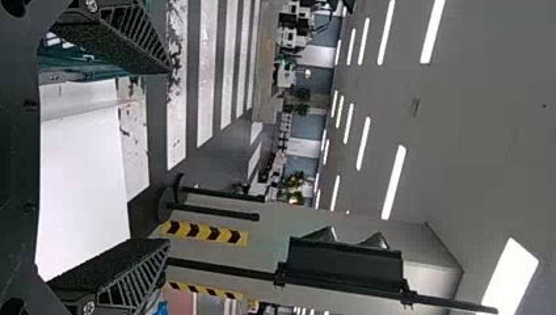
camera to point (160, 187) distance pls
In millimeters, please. approx. 2513 millimeters
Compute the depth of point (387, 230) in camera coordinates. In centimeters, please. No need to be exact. approx. 295 centimeters
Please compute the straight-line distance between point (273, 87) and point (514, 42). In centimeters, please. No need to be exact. approx. 762 centimeters
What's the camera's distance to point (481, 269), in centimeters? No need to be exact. approx. 221 centimeters
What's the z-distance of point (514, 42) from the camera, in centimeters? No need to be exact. approx. 218 centimeters
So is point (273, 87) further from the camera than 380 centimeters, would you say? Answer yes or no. yes
